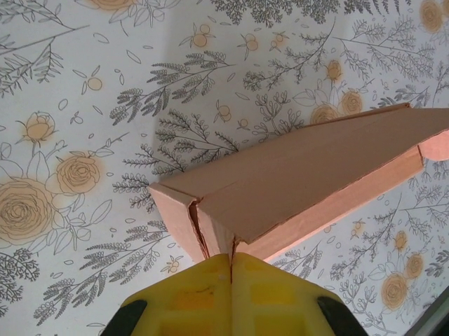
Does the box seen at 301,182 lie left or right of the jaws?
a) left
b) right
b
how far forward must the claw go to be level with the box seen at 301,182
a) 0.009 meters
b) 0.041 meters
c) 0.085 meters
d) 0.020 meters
b
